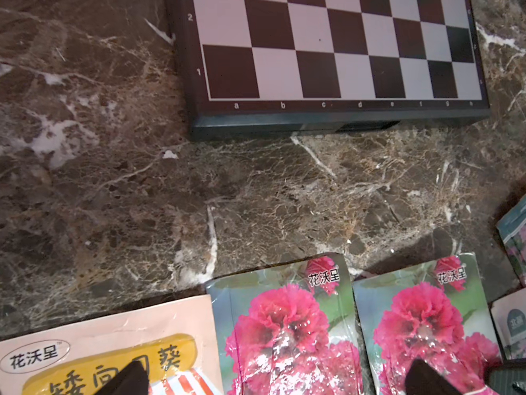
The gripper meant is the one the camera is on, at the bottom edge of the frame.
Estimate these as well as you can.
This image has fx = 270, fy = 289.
Which way and how far, horizontally and vertically, to line the fingers up with the chequered board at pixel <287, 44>?
a) right by 0.4 in, down by 4.2 in b) right by 0.4 in, up by 4.2 in
b)
Estimate how much forward motion is left before the fingertips draw even with the magenta-flower seed packet at pixel <282, 310>.
a) 3.3 in b) 1.6 in
a)
What's the remaining forward stroke to the chequered board?
a) 9.3 in b) 6.0 in c) 3.8 in d) 14.6 in
b)
What is the lateral distance, with direction, from the gripper tips to the magenta-flower seed packet at pixel <282, 310>? I need it in inches.
right by 0.2 in
